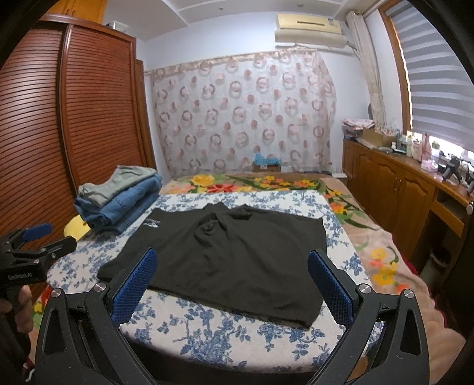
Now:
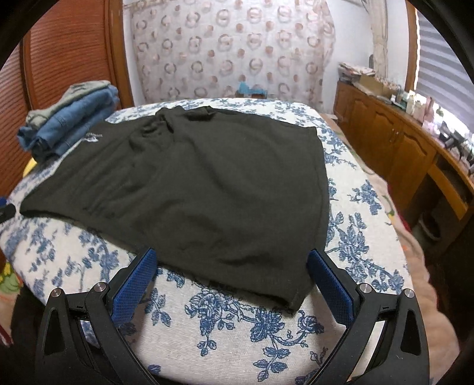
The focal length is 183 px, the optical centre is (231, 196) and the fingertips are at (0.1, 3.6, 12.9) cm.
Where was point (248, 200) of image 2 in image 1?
[284, 278]
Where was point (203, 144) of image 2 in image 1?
[250, 242]
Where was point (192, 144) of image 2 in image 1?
[243, 242]
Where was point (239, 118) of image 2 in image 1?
[269, 217]
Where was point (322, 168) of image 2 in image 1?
[325, 251]
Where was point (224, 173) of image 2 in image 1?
[268, 263]
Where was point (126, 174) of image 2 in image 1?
[203, 263]
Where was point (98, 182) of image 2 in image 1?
[181, 267]
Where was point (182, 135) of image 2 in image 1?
[234, 235]
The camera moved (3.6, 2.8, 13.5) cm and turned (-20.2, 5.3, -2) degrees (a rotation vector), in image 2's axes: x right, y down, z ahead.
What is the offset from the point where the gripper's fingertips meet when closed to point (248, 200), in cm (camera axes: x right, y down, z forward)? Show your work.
Match in image 1: (284, 278)
Lens distortion: too large to triangulate
Estimated depth ≈ 15.0 cm
Right of the camera = (x − centre x) × depth ÷ focal length = (248 − 231) × 15.0 ÷ 183 = 1.4 cm
Down from the camera = (y − centre y) × depth ÷ focal length = (200 − 196) × 15.0 ÷ 183 = 0.3 cm
Offset = (right, down, depth) − fingertips = (1.4, 0.3, 15.0) − (0.1, 3.6, 12.9) = (1.3, -3.3, 2.1) cm
Is that point where the fingertips would close? no
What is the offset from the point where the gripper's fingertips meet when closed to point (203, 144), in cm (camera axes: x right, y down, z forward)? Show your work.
Match in image 1: (250, 242)
Lens distortion: too large to triangulate
Estimated depth ≈ 20.4 cm
Right of the camera ≈ -3.3 cm
Down from the camera ≈ -6.0 cm
Offset = (right, down, depth) − fingertips = (-3.3, -6.0, 20.4) − (0.1, 3.6, 12.9) = (-3.4, -9.6, 7.5) cm
Is that point where the fingertips would close? no
